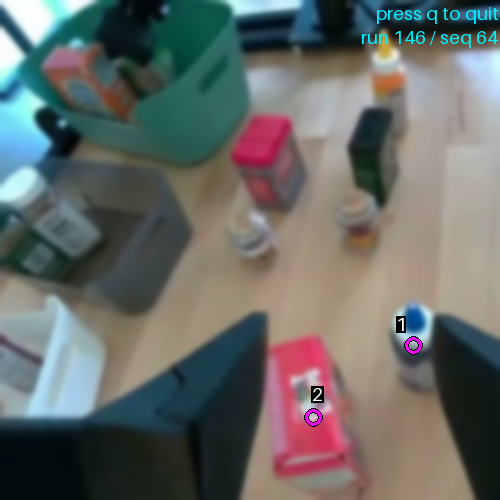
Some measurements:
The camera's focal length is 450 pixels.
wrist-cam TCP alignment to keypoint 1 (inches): right 2.3, then down 3.9
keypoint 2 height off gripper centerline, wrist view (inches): down 4.4
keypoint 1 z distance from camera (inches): 11.4
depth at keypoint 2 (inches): 9.6
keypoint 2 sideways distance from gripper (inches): left 0.3
